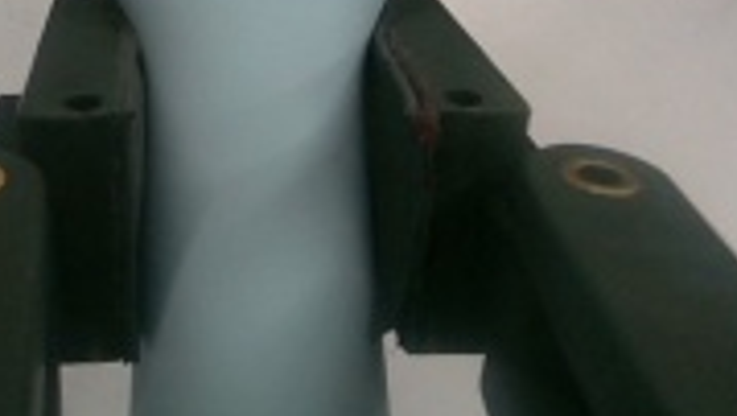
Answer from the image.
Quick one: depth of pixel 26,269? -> Looks like 6.3 centimetres.
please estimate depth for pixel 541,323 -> Roughly 7.5 centimetres.
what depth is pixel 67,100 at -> Close to 7.7 centimetres.
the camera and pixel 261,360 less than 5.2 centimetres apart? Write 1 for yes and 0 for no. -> 0
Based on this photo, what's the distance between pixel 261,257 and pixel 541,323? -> Somewhere around 2.8 centimetres.
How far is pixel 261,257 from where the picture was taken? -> Estimated at 9.0 centimetres.
